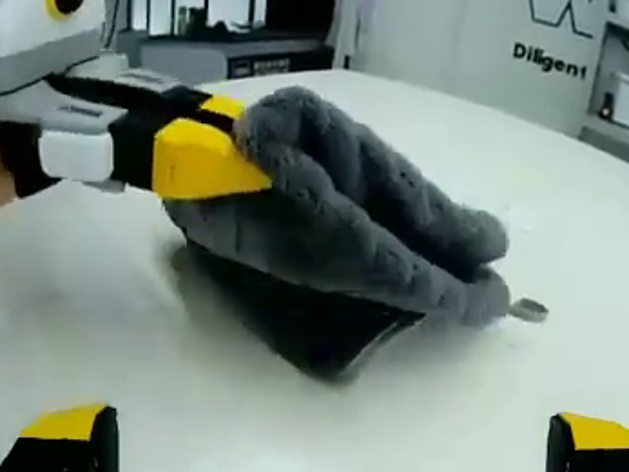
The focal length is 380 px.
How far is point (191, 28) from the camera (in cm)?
223.7
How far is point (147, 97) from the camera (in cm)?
15.5
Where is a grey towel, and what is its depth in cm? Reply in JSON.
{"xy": [348, 224], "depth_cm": 14.2}
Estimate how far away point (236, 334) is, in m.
0.206
